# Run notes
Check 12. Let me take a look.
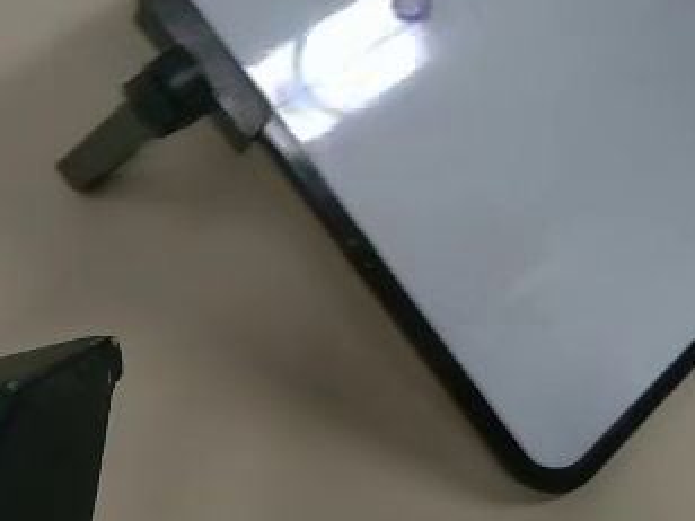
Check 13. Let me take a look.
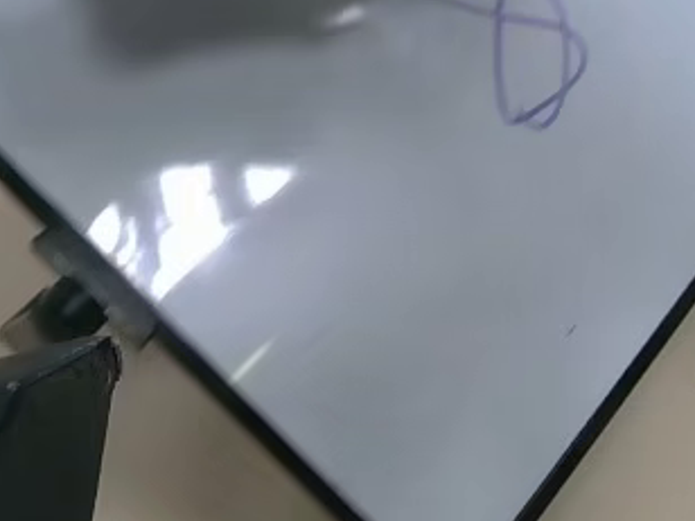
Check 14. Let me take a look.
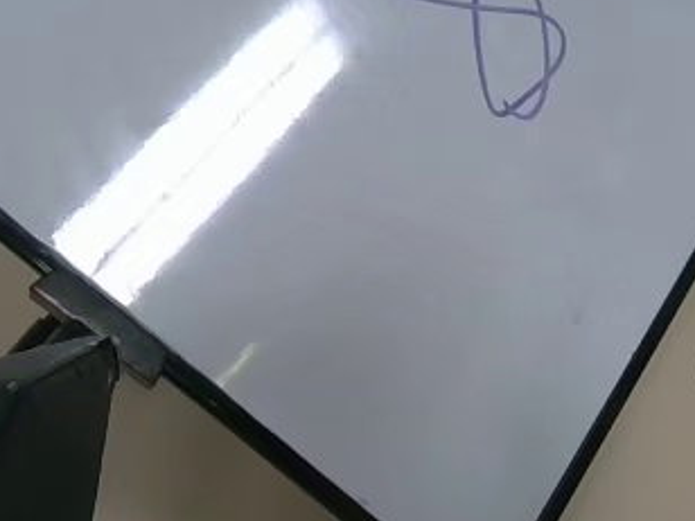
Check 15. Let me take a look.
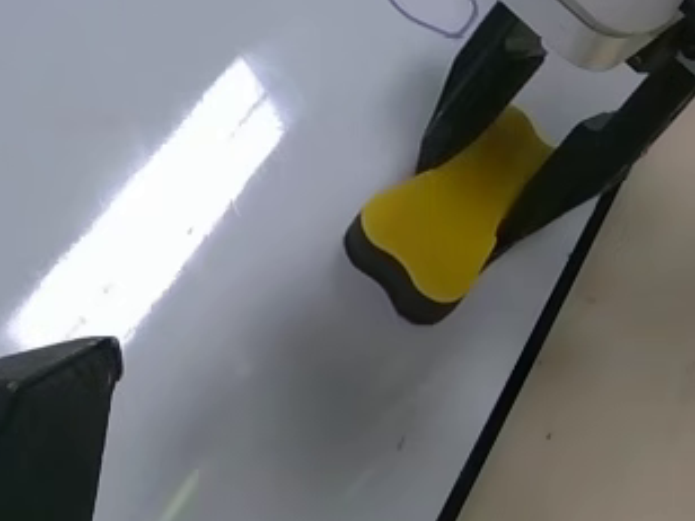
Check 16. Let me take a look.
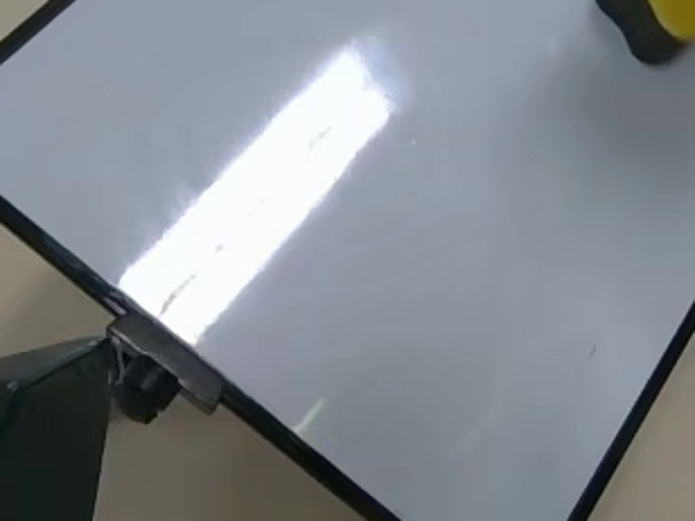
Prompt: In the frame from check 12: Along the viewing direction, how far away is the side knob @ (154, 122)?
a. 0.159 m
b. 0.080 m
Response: a

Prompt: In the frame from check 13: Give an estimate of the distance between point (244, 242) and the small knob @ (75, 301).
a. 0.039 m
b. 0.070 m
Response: a

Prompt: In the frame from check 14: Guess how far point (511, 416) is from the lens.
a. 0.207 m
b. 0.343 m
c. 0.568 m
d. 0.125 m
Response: a

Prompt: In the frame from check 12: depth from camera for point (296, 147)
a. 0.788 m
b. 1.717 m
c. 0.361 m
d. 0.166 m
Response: d

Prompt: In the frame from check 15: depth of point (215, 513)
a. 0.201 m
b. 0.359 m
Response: a

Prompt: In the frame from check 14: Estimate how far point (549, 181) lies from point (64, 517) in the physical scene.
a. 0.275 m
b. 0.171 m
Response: b

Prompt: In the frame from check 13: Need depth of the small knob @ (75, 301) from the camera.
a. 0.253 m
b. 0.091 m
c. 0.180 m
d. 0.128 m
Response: c

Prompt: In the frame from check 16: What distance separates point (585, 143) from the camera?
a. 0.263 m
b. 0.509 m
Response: a

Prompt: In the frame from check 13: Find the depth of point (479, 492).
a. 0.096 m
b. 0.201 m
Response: b

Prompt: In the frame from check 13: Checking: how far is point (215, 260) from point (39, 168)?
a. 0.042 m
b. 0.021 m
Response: a

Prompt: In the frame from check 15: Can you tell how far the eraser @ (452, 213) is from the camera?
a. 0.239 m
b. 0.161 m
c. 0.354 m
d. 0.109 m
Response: a

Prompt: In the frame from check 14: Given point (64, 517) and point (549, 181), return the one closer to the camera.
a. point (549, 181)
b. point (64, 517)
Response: b

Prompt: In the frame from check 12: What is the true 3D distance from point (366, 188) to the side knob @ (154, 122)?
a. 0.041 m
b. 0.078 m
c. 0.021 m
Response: a

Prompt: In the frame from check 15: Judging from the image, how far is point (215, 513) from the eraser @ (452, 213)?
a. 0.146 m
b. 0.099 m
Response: b

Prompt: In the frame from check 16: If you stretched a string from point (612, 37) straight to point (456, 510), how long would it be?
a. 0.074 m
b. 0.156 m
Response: b

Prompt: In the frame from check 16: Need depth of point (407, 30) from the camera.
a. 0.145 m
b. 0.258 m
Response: b

